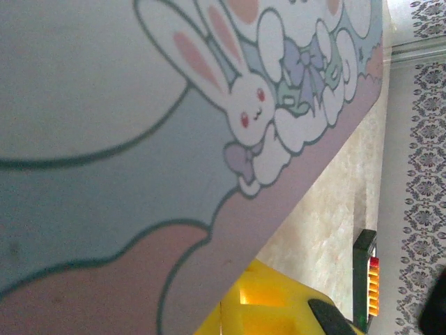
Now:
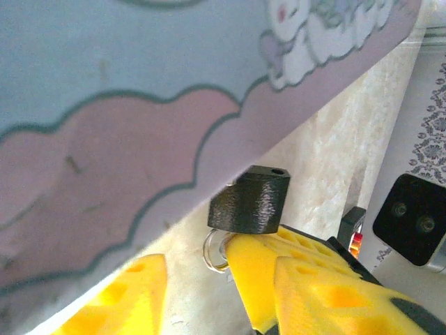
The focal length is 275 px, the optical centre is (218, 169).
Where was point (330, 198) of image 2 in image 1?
[337, 228]
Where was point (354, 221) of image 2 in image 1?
[366, 246]
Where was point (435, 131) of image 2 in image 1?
[425, 139]
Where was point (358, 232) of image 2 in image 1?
[373, 256]
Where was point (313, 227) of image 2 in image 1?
[325, 261]
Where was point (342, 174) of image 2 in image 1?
[344, 201]
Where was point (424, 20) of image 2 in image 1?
[388, 42]
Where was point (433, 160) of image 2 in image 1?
[430, 167]
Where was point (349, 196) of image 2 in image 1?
[356, 220]
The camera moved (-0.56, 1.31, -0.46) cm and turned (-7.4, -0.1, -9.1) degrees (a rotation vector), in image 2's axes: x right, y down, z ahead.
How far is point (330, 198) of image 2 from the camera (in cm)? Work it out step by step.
Match in image 1: (337, 228)
Lens distortion: small
Without the rotation = (337, 228) rotated by (7.4, 0.1, 9.1) degrees = (327, 209)
Disparity in y = 209 − 198 = 11 px
Pixels from centre = 209 − 169 = 40 px
Depth = (focal length × move down − pixels from centre × move ahead) / disparity = (275 × 1.31 − 40 × (-0.46)) / 11 = (360.25 − (-18.4)) / 11 = 378.65 / 11 = 34.4 cm
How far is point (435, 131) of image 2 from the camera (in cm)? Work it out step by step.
Match in image 1: (425, 139)
Lens distortion: small
Without the rotation = (425, 139) rotated by (7.4, 0.1, 9.1) degrees = (434, 137)
Disparity in y = 137 − 131 = 6 px, too small to triangulate
Depth ≈ 56.2 cm
